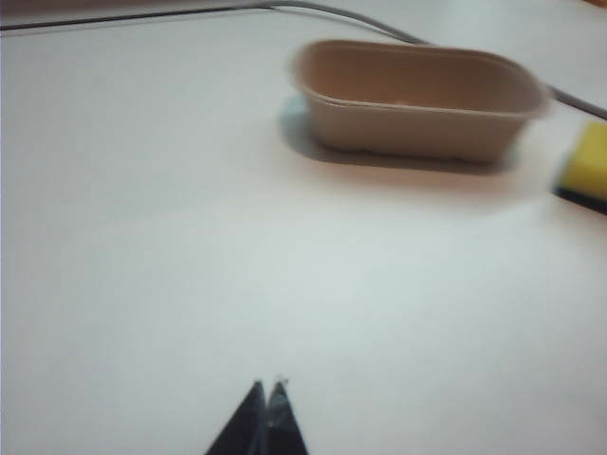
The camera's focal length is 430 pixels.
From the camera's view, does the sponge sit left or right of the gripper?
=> right
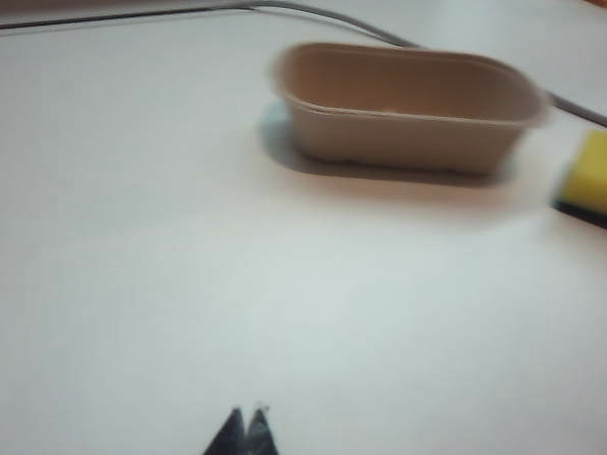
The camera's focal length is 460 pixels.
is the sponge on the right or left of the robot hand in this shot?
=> right
